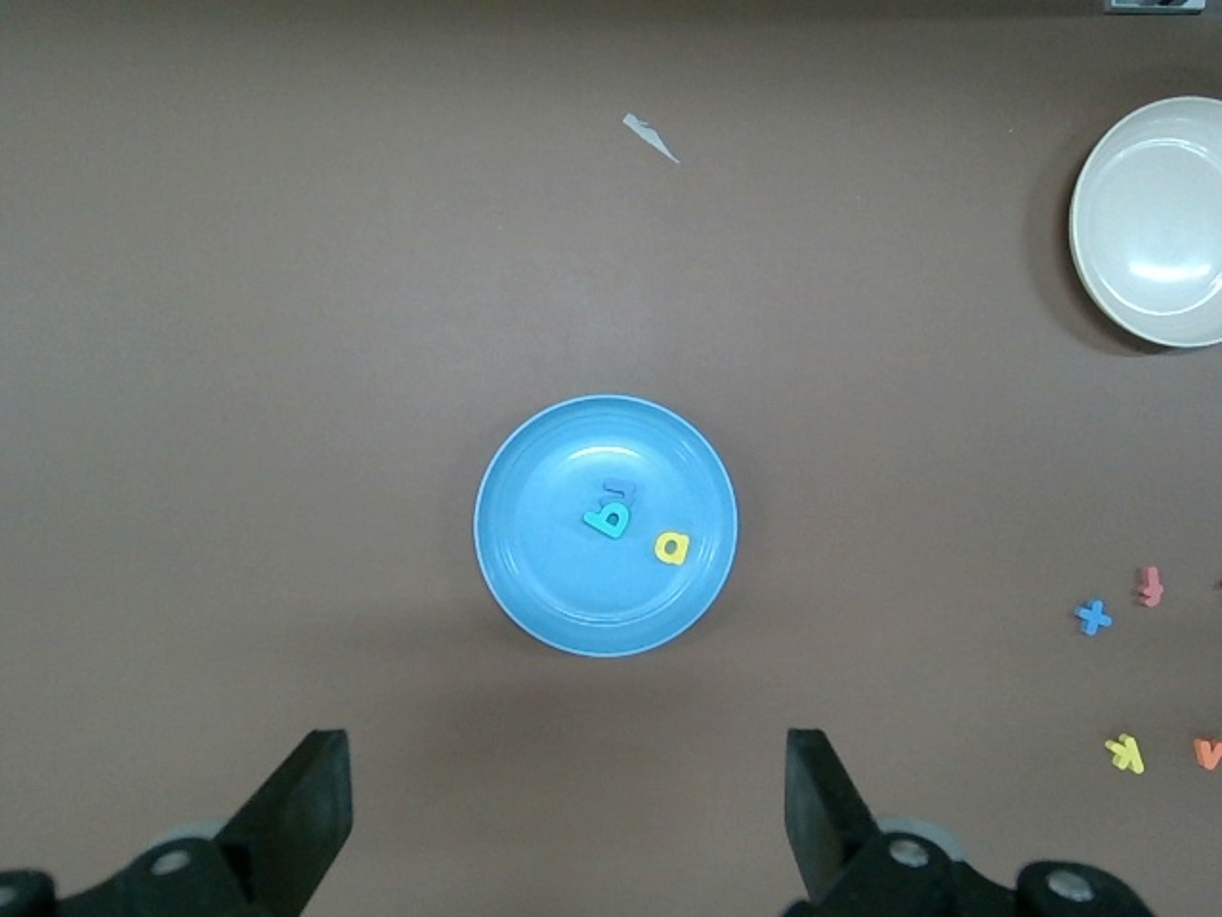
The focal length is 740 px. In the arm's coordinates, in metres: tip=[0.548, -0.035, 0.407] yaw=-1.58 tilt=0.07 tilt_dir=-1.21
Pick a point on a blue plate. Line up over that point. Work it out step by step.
Blue plate: at (604, 507)
Where the gripper would land: (568, 515)
Error right in the picture ~ 0.027 m
Error up in the picture ~ 0.006 m
Picture right, in the arm's axes = (cos(yaw), sin(yaw)) = (cos(-1.58), sin(-1.58)) = (-0.009, -1.000)
Picture up, in the arm's axes = (-sin(yaw), cos(yaw)) = (1.000, -0.009)
Move = error right * picture right + error up * picture up = 0.027 * (-0.009, -1.000) + 0.006 * (1.000, -0.009) = (0.006, -0.027) m
New position = tip + move = (0.548, -0.035) + (0.006, -0.027) = (0.554, -0.062) m
Length of the move = sqrt(0.006**2 + (-0.027)**2) = 0.028 m
Lined up before moving (within 0.02 m)? 0.028 >= 0.02, so no
